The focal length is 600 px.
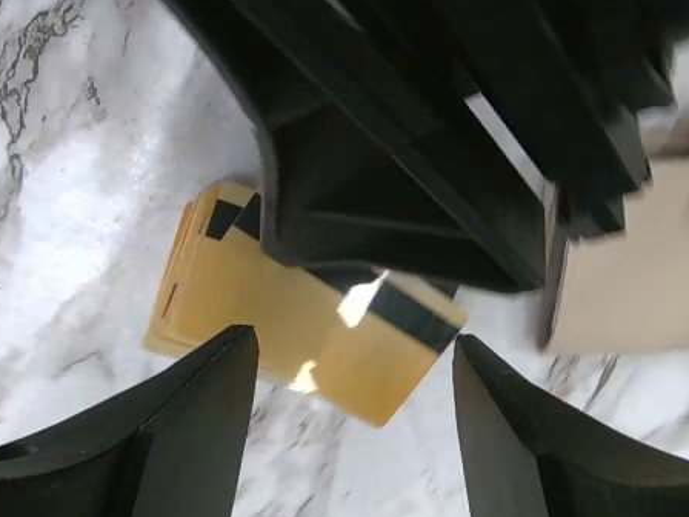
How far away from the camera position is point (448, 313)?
0.210 metres

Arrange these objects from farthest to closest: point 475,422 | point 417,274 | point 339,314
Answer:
point 339,314, point 417,274, point 475,422

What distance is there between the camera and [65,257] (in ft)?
0.631

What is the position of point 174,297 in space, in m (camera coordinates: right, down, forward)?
(-0.055, 0.013, 0.197)

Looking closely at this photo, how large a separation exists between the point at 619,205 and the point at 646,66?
0.077 ft

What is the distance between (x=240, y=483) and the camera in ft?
0.737

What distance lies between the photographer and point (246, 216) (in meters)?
0.189

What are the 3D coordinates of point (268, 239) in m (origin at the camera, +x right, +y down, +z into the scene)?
(-0.019, -0.005, 0.153)

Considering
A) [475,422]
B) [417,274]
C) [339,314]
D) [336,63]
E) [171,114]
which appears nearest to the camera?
[336,63]

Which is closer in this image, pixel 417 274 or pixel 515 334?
pixel 417 274

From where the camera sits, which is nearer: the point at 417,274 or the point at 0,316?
the point at 417,274

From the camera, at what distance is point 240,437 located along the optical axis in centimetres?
13.5

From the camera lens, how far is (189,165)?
0.189 metres

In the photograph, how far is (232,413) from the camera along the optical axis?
0.129 metres

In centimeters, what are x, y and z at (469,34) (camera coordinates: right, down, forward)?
(1.5, -2.7, 7.3)

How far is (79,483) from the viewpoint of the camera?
0.212 feet

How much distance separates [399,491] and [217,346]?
0.458 ft

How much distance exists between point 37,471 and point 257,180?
138mm

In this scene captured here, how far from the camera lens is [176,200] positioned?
0.192 meters

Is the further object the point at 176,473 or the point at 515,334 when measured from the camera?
the point at 515,334

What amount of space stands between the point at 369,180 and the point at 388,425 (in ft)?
0.427

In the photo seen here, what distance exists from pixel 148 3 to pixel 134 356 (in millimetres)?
110
